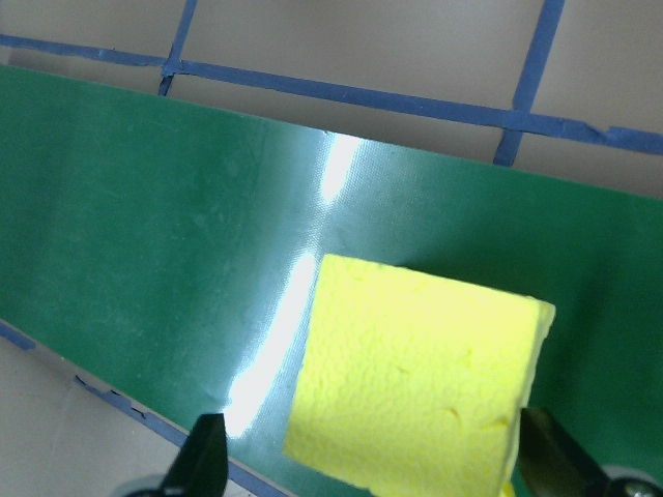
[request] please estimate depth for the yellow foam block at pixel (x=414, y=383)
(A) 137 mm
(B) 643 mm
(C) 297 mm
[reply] A
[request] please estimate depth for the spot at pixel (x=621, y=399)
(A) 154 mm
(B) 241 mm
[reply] A
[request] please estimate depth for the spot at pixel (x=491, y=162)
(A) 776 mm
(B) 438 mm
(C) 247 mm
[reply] C
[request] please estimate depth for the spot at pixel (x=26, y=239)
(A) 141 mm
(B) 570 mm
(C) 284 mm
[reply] C
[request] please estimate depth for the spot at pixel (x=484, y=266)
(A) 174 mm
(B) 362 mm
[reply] A
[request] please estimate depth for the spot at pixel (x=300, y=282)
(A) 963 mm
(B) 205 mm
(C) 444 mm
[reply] B
